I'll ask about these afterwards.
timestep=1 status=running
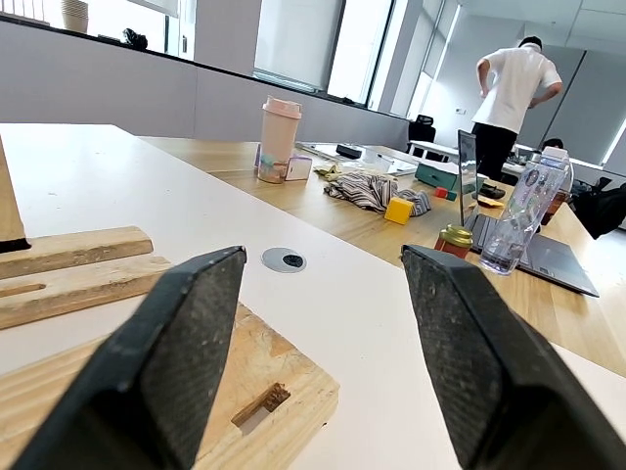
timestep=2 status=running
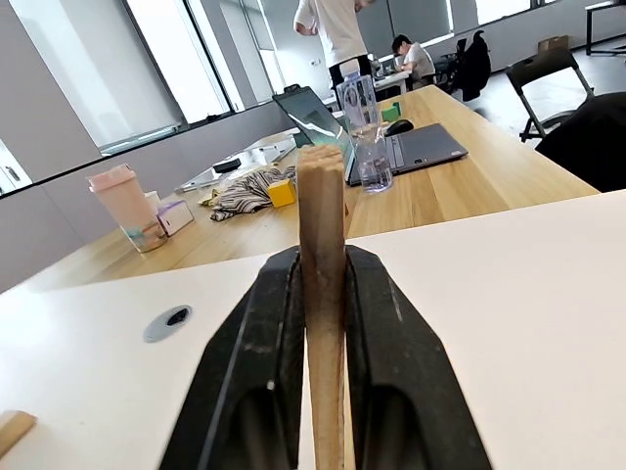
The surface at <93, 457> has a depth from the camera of 23.2 cm.
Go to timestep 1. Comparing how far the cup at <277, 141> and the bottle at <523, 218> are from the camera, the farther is the cup.
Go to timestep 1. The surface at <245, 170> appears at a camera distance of 77.4 cm.
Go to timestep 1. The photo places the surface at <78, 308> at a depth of 24.6 cm.
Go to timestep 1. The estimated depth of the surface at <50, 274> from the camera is 24.8 cm.
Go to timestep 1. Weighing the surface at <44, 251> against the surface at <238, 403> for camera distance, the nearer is the surface at <238, 403>.
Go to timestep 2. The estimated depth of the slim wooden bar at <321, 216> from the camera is 8.3 cm.
